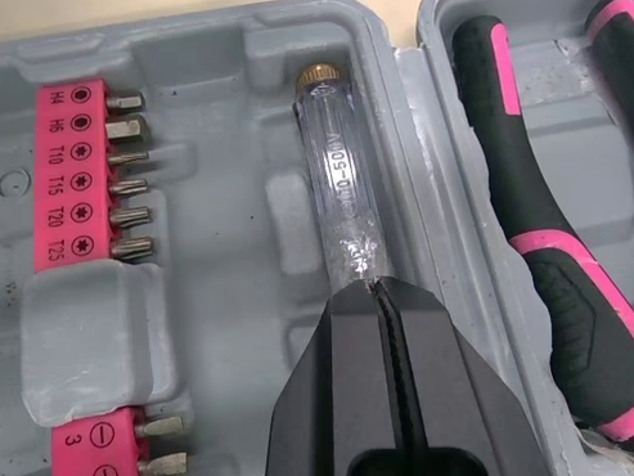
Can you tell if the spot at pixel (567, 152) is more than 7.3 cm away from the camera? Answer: Yes
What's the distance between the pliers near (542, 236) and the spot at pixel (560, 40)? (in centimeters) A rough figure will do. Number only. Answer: 6
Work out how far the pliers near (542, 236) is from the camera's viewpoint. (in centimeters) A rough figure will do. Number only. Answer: 11
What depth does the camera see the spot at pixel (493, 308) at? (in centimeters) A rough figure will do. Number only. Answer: 10
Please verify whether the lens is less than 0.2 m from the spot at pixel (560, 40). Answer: Yes
